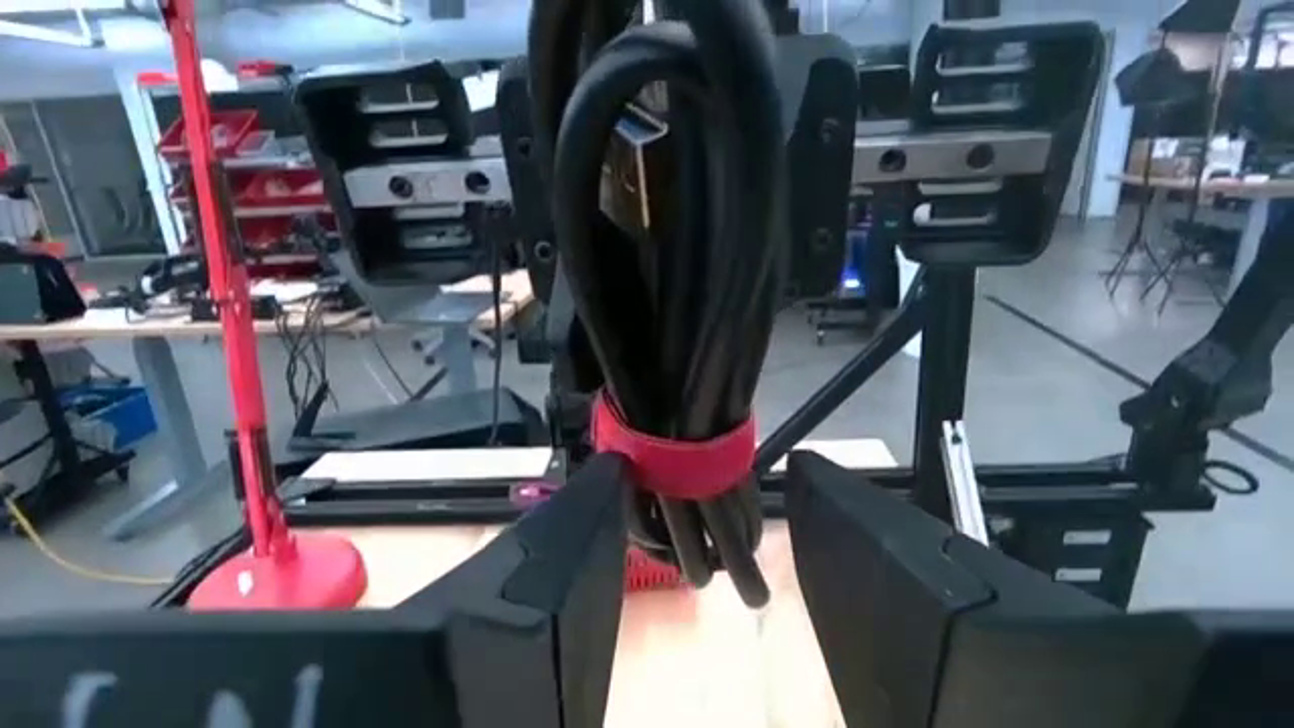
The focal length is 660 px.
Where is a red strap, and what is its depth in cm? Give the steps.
Pixel: (690, 472)
Opposite edges: (592, 438), (750, 463)
Span in pixels = √((750 - 592)² + (463 - 438)²) = 160 px
Real span ≈ 2.7 cm
Distance = focal length × real span / span in pixels = 660 × 2.7 / 160 = 11.1 cm
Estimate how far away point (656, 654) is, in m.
0.520
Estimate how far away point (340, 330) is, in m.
1.945
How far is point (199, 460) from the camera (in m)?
2.700
